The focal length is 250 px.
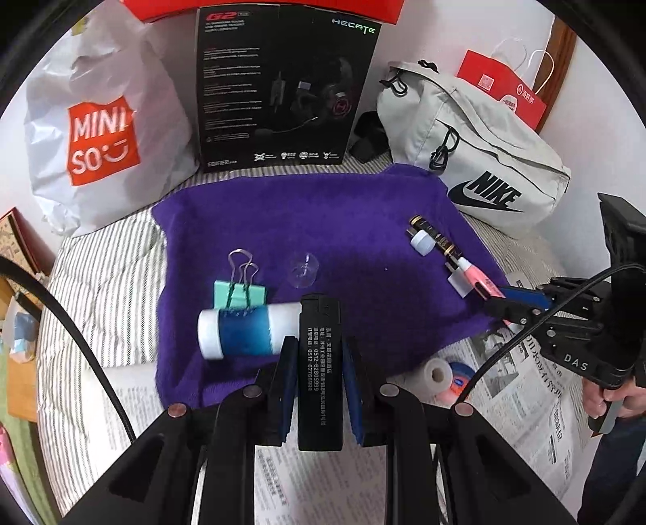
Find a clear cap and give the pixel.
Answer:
(304, 269)

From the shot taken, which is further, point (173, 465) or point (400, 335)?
point (400, 335)

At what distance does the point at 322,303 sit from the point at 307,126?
0.266 m

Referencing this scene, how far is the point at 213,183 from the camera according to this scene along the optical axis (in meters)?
0.229

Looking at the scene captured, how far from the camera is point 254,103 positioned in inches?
9.18

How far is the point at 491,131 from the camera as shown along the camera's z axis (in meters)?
0.261

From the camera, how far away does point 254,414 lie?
0.235ft

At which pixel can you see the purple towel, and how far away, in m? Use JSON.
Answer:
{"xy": [343, 218], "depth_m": 0.275}

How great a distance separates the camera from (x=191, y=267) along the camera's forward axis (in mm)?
191

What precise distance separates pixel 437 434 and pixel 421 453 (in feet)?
0.059

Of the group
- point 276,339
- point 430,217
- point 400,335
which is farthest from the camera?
point 430,217

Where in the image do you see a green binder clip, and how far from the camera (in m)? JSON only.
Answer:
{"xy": [239, 293], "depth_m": 0.185}

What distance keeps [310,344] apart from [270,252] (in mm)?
136

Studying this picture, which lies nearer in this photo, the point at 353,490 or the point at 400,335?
the point at 353,490

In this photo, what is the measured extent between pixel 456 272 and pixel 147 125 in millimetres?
346

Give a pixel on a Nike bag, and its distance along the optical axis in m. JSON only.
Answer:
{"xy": [477, 162], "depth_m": 0.264}

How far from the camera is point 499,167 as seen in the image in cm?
26.2

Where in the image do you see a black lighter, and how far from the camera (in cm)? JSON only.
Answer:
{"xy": [320, 364], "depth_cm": 11.3}

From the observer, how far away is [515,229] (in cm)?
33.0

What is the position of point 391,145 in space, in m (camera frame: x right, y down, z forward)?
(0.119, -0.220, 0.350)

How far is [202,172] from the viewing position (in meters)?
0.296

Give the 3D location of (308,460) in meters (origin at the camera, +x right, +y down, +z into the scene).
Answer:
(-0.008, 0.129, 0.144)

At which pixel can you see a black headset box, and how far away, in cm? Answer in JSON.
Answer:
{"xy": [283, 89], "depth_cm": 22.8}
